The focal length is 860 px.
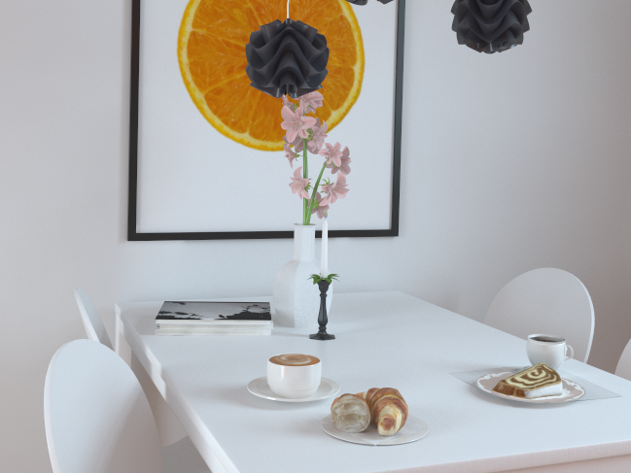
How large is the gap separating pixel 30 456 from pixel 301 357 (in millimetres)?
1131

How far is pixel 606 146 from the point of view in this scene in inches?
112

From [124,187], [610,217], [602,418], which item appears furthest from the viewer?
[610,217]

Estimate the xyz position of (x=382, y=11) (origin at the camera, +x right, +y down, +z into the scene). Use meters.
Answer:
(0.20, -0.66, 2.50)

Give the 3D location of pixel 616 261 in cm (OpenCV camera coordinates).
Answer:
(102, 8, 291)

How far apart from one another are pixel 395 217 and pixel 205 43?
76cm

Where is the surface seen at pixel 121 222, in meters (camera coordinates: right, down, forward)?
(-0.52, -0.04, 2.31)

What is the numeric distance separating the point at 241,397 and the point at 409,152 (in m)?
1.28

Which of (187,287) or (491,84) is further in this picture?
(491,84)

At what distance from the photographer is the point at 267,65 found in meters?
1.65

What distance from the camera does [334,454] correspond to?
4.09 ft

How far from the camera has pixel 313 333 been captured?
200 cm

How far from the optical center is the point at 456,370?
1.71 m

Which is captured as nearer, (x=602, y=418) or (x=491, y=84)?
(x=602, y=418)

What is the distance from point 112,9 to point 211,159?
48cm

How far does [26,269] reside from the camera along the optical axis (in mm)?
2243

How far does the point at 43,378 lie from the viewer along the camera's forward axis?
229 centimetres

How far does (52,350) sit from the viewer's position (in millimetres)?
2291

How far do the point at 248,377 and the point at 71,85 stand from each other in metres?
1.02

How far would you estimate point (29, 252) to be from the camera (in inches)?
88.1

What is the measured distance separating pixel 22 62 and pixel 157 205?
0.50m

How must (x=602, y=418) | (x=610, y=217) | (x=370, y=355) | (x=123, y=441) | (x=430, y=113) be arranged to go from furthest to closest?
(x=610, y=217)
(x=430, y=113)
(x=370, y=355)
(x=123, y=441)
(x=602, y=418)

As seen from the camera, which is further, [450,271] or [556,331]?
[450,271]
